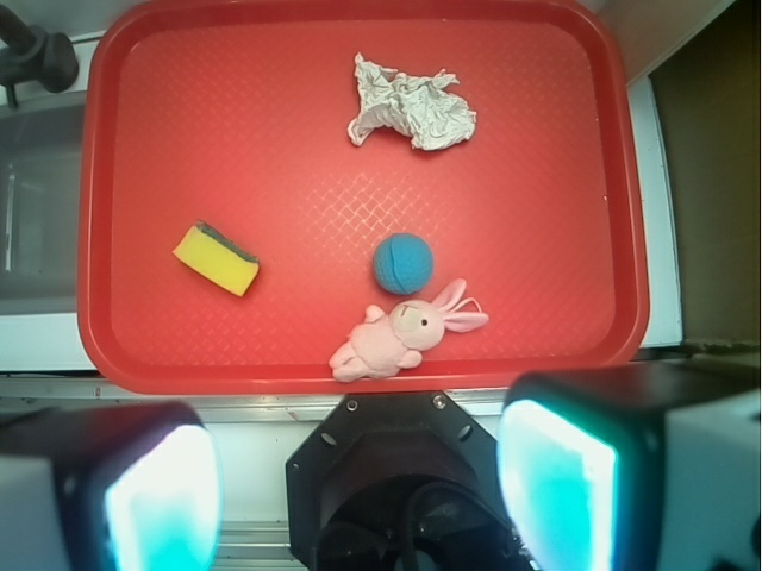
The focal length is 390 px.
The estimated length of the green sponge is 55 millimetres.
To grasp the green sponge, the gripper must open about 30 millimetres.
